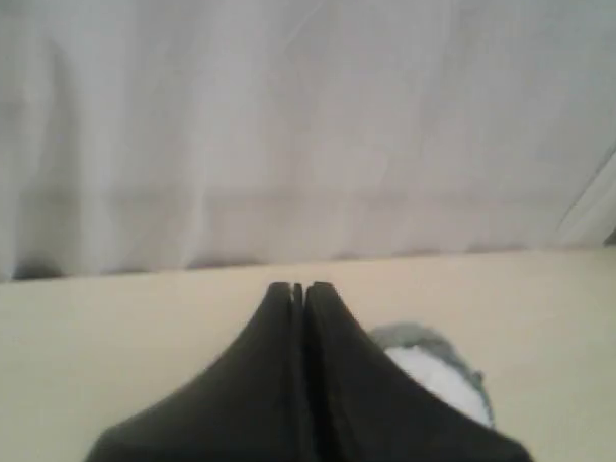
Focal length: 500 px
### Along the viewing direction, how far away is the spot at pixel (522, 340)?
Maybe 714 millimeters.

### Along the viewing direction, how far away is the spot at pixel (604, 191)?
Maybe 927 millimeters.

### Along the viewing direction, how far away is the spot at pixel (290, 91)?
Maybe 549 millimeters.

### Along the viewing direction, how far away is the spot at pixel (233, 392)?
Maybe 69 millimeters.

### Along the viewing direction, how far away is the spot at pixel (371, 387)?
Maybe 74 millimeters.

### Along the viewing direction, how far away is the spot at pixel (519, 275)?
Maybe 870 millimeters.

